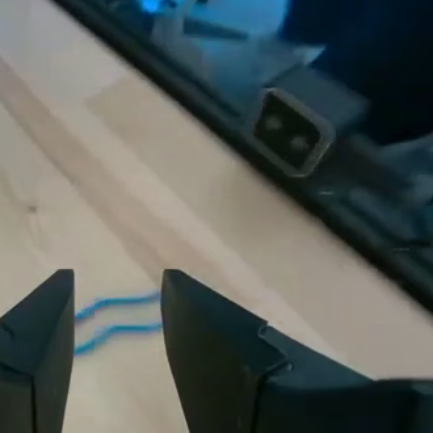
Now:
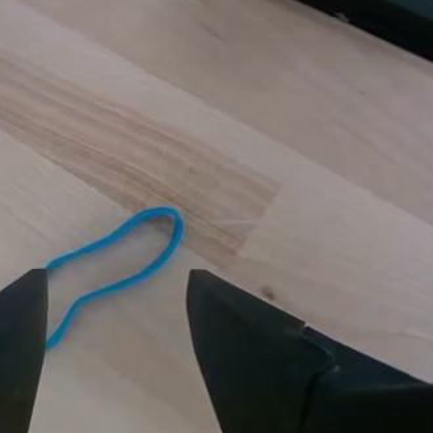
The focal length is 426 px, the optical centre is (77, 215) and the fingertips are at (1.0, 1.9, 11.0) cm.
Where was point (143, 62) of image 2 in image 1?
[191, 205]
